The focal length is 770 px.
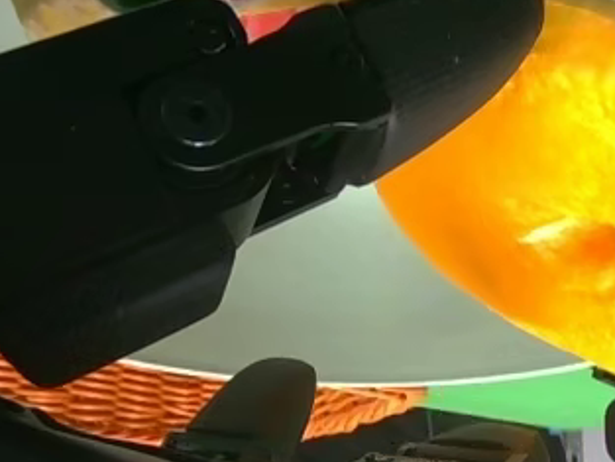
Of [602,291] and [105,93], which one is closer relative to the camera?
[105,93]

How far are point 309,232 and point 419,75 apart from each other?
0.552 feet

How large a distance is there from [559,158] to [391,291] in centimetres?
14.0

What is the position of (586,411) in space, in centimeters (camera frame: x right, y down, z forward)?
(26.1, 16.8, 68.1)

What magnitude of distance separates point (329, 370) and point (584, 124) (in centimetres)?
15.9

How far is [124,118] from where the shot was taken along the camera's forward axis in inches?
2.98

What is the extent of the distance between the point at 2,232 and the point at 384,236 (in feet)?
0.623

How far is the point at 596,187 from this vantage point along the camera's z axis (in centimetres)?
11.7

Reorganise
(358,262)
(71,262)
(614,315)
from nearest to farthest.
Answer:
(71,262), (614,315), (358,262)

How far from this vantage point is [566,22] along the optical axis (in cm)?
10.4

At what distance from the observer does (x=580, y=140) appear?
4.42 inches

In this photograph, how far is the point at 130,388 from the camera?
39.3 centimetres

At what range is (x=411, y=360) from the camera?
0.251 meters

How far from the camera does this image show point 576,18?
103 mm

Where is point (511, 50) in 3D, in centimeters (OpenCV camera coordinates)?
(2.5, -2.2, 9.3)

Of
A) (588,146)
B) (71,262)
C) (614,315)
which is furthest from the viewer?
(614,315)

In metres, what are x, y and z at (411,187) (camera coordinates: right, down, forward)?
(0.021, -0.009, 0.157)

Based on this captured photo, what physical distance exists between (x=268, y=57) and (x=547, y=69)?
4.7 centimetres

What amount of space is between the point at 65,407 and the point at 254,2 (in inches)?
12.61

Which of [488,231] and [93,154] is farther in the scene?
[488,231]

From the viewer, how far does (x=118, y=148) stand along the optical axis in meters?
0.075

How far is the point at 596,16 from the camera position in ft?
0.334

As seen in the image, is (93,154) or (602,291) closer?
(93,154)
